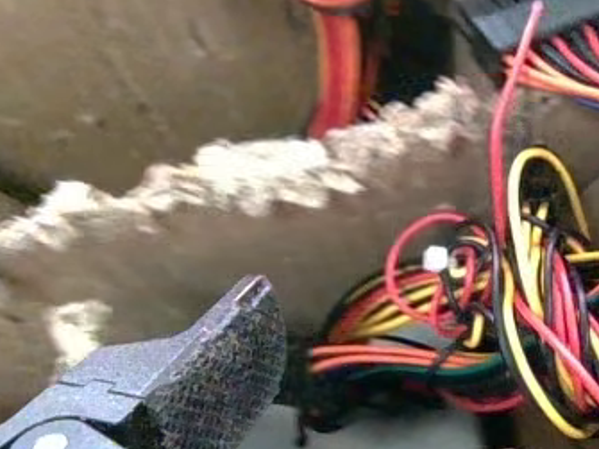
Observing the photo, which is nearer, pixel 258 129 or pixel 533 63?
pixel 533 63

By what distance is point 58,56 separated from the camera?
0.866 ft

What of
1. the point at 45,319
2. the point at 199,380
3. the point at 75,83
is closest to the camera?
the point at 199,380

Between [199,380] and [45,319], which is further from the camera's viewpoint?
[45,319]

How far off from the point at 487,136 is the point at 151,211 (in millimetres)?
74

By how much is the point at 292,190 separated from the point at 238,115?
131 mm

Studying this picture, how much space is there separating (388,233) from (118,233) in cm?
6.2

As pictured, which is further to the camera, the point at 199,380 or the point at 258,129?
the point at 258,129

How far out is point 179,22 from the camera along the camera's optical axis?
0.258 m

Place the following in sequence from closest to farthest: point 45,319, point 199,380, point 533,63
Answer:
point 199,380 < point 533,63 < point 45,319

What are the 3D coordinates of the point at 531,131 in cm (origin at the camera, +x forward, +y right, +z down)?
(16.9, 5.2, -2.1)

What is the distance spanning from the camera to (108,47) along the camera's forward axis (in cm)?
26.3

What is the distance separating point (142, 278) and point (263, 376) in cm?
6.5

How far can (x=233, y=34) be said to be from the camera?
0.873 feet

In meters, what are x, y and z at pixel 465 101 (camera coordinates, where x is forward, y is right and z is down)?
(0.166, 0.036, -0.027)

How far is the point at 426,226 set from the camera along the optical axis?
195mm

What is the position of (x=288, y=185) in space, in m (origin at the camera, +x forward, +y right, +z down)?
(0.174, -0.001, -0.008)

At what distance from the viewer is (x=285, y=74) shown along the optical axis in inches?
11.20

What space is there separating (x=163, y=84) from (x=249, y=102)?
31 mm

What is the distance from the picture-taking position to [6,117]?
28.3 centimetres

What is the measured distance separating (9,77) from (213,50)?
6.2cm

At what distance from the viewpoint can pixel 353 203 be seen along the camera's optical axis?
183 millimetres

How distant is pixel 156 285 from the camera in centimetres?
19.8
